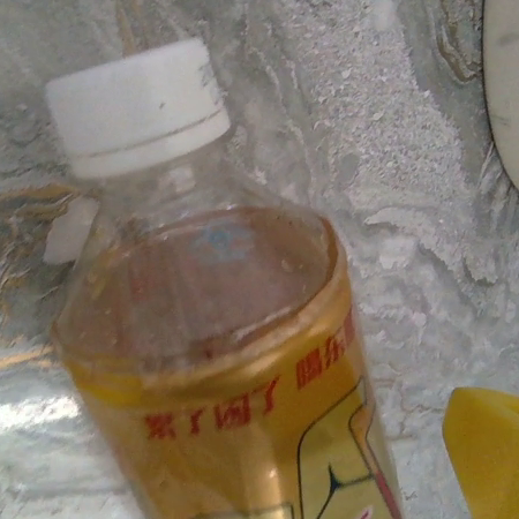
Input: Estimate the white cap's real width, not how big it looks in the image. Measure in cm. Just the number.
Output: 1.7
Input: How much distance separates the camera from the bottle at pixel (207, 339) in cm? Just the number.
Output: 7.2
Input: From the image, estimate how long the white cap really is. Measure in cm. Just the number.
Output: 2.8
